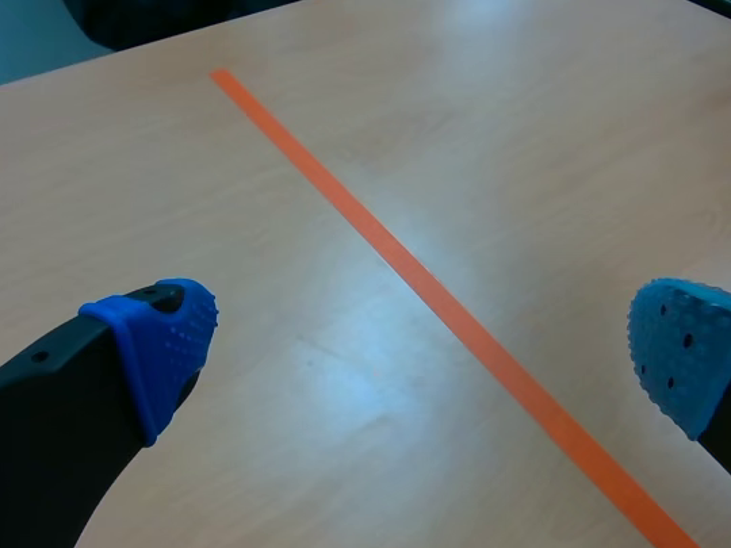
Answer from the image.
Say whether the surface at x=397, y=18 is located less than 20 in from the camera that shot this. nope
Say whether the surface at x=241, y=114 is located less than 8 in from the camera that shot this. nope
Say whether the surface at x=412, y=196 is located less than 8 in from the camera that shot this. nope
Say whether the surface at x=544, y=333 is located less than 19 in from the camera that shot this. yep
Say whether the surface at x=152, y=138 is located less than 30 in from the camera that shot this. yep
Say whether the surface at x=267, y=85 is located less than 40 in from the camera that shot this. yep
